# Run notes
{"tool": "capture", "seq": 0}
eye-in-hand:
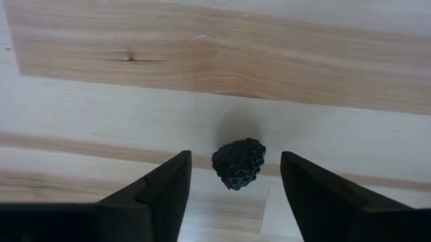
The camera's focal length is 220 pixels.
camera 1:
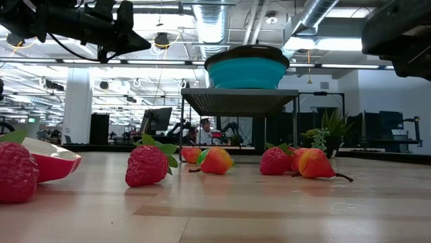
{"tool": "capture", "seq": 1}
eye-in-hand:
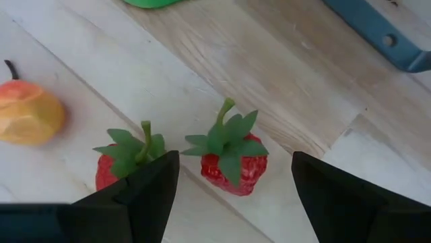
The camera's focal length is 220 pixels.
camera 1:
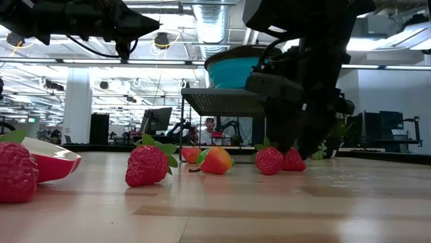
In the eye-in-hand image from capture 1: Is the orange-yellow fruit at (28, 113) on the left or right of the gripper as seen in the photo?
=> Left.
